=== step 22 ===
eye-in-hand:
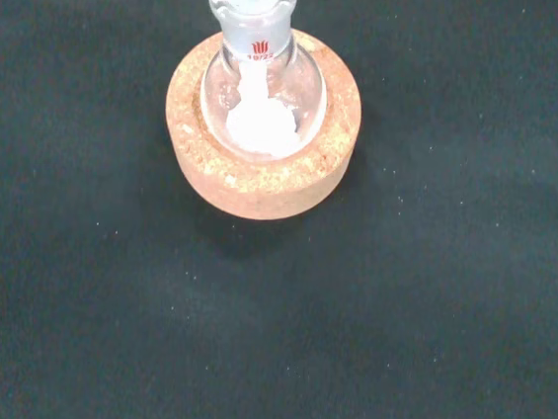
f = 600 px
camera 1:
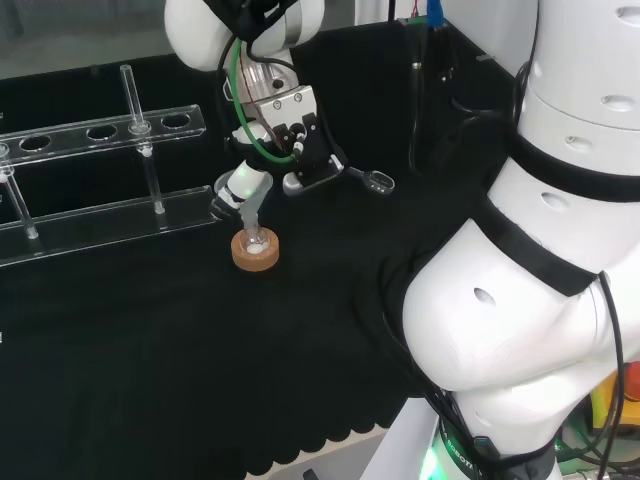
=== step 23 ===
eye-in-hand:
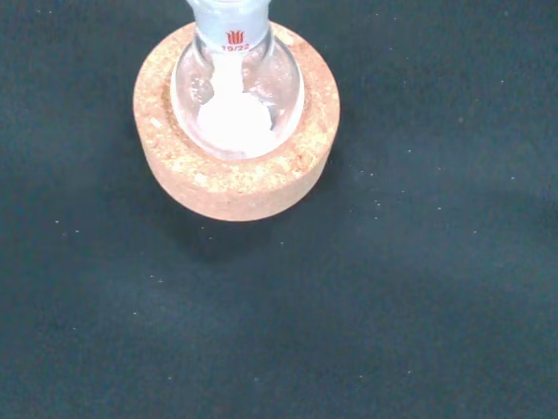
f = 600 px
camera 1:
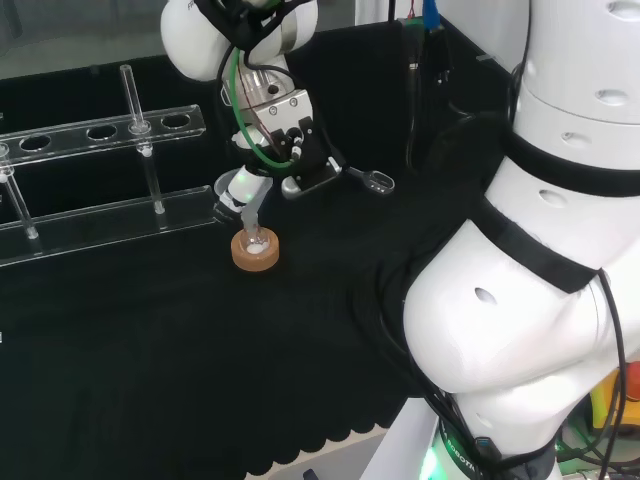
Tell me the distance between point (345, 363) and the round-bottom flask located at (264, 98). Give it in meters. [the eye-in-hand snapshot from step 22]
0.108 m.
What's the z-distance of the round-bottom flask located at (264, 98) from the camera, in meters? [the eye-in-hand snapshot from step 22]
0.224 m.
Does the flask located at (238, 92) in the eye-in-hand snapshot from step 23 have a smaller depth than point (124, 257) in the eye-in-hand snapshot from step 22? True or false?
True.
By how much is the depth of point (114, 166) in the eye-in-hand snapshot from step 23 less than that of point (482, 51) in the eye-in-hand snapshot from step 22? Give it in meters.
0.045 m.
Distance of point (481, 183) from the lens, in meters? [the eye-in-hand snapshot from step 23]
0.263 m.
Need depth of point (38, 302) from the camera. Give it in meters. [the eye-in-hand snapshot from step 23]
0.227 m.
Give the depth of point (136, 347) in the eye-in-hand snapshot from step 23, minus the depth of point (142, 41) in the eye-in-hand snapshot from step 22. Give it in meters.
-0.064 m.
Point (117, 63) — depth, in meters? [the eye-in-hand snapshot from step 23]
0.269 m.
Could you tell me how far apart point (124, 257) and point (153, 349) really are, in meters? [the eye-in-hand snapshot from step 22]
0.040 m.
